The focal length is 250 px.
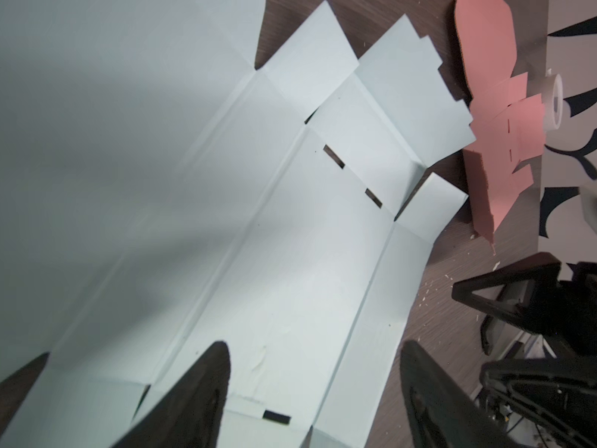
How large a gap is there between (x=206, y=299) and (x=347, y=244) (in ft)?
0.330

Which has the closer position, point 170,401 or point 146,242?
point 170,401

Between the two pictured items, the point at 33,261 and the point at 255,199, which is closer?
the point at 33,261

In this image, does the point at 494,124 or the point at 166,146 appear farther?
the point at 494,124

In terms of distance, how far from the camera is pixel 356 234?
18.7 cm

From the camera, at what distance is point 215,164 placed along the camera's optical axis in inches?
4.93

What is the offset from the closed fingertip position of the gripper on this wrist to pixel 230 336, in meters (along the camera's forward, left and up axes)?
(0.042, 0.040, -0.009)

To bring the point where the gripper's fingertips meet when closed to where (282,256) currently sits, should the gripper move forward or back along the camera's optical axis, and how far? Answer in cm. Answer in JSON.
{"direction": "forward", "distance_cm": 5.6}

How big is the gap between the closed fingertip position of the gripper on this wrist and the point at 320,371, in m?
0.095

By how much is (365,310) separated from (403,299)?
3.2 cm

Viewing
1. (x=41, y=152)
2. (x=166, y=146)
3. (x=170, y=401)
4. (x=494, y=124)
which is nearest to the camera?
(x=170, y=401)

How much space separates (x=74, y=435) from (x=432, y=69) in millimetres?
240

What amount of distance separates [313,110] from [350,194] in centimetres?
6.0

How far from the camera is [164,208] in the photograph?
0.377ft

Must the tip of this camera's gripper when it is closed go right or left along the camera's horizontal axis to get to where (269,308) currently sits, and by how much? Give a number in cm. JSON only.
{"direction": "left", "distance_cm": 2.1}

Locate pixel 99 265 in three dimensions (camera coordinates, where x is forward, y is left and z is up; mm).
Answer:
(104, 78, -15)

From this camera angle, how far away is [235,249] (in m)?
0.135

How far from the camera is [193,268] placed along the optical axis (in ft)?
0.408

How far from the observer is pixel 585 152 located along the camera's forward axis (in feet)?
1.645

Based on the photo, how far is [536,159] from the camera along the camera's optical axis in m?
0.488

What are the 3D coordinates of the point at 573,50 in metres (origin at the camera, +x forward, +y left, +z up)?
(0.494, -0.598, 0.352)

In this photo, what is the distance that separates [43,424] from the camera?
3.93 inches

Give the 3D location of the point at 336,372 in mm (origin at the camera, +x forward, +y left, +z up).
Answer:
(178, -28, -97)

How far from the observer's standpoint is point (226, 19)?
0.121 meters

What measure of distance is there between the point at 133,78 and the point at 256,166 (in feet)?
0.202

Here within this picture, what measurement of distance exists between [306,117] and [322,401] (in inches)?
7.11

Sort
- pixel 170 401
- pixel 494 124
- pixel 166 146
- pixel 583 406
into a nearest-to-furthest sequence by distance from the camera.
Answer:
pixel 170 401 → pixel 166 146 → pixel 583 406 → pixel 494 124
